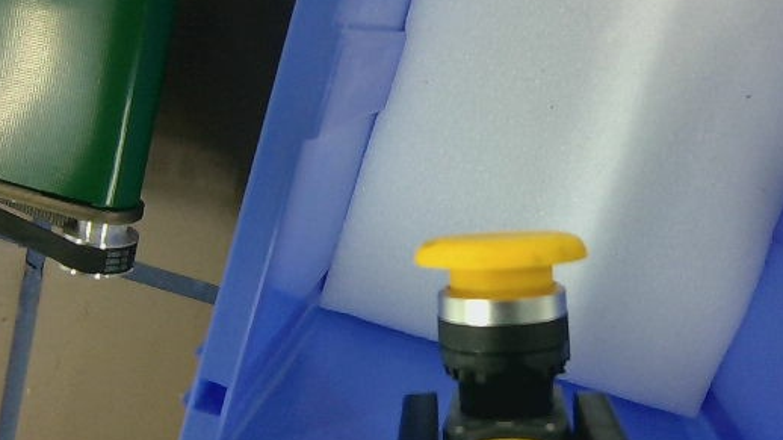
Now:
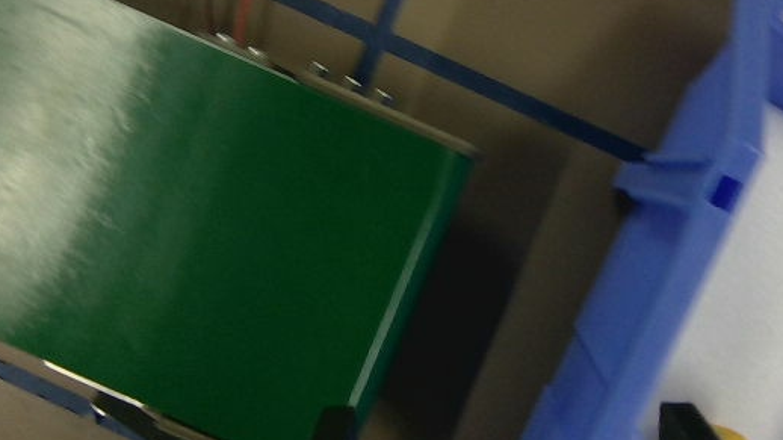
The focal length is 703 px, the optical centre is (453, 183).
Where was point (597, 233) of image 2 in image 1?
out of view
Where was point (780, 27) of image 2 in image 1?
out of view
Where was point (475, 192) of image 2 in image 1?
out of view
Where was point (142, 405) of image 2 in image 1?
out of view
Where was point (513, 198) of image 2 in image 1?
out of view
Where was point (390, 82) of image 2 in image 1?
out of view
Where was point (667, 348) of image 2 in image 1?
out of view
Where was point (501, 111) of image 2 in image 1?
out of view
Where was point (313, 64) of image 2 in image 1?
out of view
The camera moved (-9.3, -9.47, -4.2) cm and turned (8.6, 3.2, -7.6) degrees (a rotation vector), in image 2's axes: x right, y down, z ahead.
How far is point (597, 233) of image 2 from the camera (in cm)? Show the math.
In image 1: out of view, so can't triangulate
Depth ≈ 35.9 cm
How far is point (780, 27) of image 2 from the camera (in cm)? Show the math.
In image 1: out of view, so can't triangulate
Depth ≈ 29.0 cm
